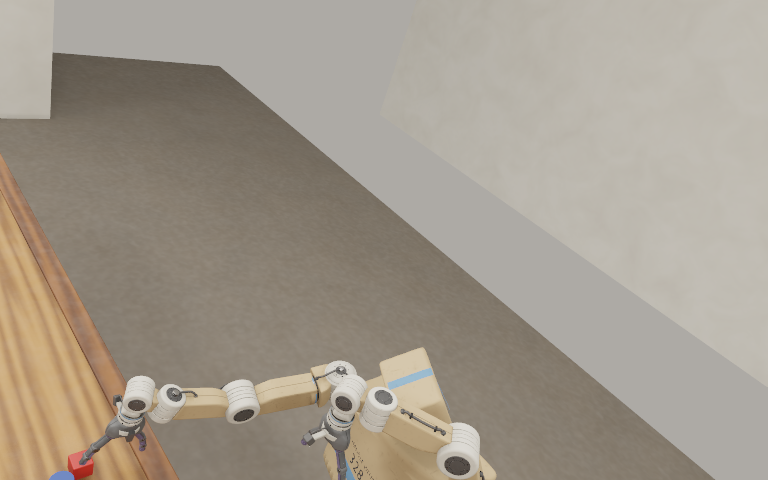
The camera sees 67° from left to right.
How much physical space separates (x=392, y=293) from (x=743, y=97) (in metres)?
3.170

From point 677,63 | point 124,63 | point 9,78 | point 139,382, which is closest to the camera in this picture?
point 139,382

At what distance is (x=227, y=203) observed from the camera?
4518 millimetres

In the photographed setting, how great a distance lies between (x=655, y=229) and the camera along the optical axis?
521.9 centimetres

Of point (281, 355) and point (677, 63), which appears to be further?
point (677, 63)

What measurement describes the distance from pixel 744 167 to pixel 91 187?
16.265 ft

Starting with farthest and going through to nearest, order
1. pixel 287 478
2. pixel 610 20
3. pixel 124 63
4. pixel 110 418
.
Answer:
pixel 124 63, pixel 610 20, pixel 287 478, pixel 110 418

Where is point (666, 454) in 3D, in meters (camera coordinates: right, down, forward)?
(1.753, 1.331, 3.635)

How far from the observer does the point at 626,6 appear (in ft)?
16.909

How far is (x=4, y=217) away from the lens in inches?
90.29

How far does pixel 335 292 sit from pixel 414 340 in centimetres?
63.0

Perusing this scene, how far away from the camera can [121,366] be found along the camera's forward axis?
289.8 centimetres

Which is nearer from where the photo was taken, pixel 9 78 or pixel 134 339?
pixel 134 339

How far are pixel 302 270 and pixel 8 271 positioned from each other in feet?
7.078

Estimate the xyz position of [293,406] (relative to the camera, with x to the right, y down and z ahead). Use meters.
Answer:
(-0.255, 0.469, 1.649)

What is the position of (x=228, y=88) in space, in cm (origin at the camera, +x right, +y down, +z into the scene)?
(-176.0, -171.5, 663.1)

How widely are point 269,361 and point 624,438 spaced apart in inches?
88.01

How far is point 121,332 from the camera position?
3.084 m

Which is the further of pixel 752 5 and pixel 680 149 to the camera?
pixel 680 149

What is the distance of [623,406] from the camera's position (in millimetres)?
3914

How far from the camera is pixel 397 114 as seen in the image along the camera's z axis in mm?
7326

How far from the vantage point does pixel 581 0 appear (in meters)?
5.439

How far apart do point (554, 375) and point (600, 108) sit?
8.975 ft
